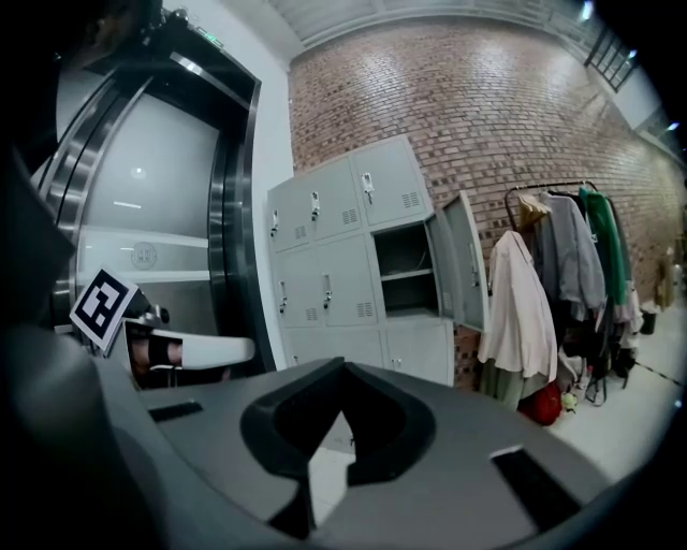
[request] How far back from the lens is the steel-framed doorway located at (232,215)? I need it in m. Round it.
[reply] Approximately 0.82 m.
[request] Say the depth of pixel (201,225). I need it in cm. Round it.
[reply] Approximately 74 cm.
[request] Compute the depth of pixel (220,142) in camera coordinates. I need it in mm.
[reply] Approximately 827 mm.
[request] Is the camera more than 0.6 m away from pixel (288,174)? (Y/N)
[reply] Y.
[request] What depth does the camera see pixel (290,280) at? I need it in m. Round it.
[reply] Approximately 0.88 m.
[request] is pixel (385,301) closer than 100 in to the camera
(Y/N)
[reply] Y.
